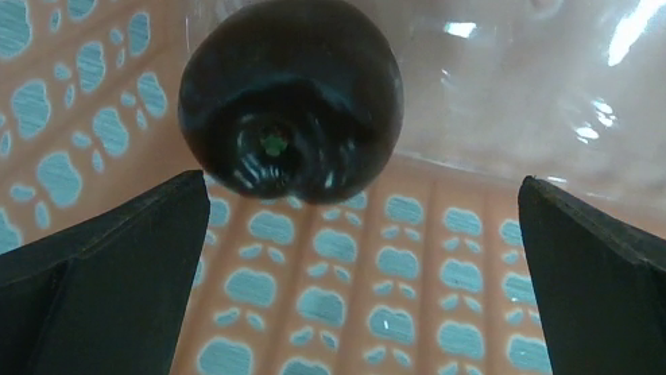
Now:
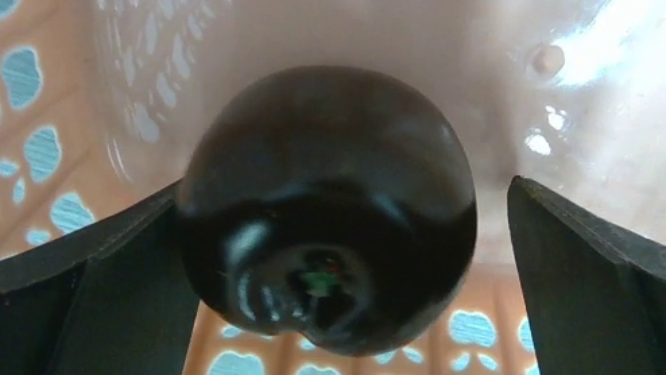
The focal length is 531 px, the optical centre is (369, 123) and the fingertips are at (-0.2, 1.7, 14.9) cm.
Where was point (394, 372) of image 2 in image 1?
[396, 245]
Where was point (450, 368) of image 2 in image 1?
[442, 247]
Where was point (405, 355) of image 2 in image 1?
[406, 234]
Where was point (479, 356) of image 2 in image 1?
[466, 242]
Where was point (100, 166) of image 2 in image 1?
[174, 58]
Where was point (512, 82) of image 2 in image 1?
[511, 14]
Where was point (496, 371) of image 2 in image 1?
[479, 253]
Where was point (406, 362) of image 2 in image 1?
[406, 238]
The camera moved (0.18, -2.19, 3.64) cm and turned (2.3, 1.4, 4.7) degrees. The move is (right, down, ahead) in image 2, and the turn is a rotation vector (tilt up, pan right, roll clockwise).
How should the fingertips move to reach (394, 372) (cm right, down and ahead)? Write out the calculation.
Same point in image 1: (396, 245)
Lens distortion: small
Without the rotation = (396, 245) rotated by (-2.3, -1.4, -4.7) degrees = (394, 265)
Shift in y = 265 - 372 = -107 px
Pixels from centre = 265 - 123 = 142 px
Depth = (focal length * move down - pixels from centre * move ahead) / shift = (531 * (-2.19) - 142 * 3.64) / (-107) = (-1162.89 - 516.88) / (-107) = -1679.77 / (-107) = 15.7 cm
Right of the camera = (x - centre x) * depth / focal length = (394 - 369) * 15.7 / 531 = 0.7 cm
Down from the camera = (y - centre y) * depth / focal length = (372 - 123) * 15.7 / 531 = 7.4 cm
From the fingertips = (right, down, depth) - fingertips = (0.7, 7.4, 15.7) - (-0.2, 1.7, 14.9) = (0.9, 5.7, 0.8) cm
If I closed now, would that point be between the fingertips? no
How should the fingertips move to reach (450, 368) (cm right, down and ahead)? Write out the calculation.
Same point in image 1: (442, 247)
Lens distortion: small
Without the rotation = (442, 247) rotated by (-2.3, -1.4, -4.7) degrees = (440, 263)
Shift in y = 263 - 368 = -105 px
Pixels from centre = 263 - 123 = 140 px
Depth = (focal length * move down - pixels from centre * move ahead) / shift = (531 * (-2.19) - 140 * 3.64) / (-105) = (-1162.89 - 509.6) / (-105) = -1672.49 / (-105) = 15.9 cm
Right of the camera = (x - centre x) * depth / focal length = (450 - 369) * 15.9 / 531 = 2.4 cm
Down from the camera = (y - centre y) * depth / focal length = (368 - 123) * 15.9 / 531 = 7.3 cm
From the fingertips = (right, down, depth) - fingertips = (2.4, 7.3, 15.9) - (-0.2, 1.7, 14.9) = (2.6, 5.6, 1.0) cm
If I closed now, would that point be between the fingertips? no
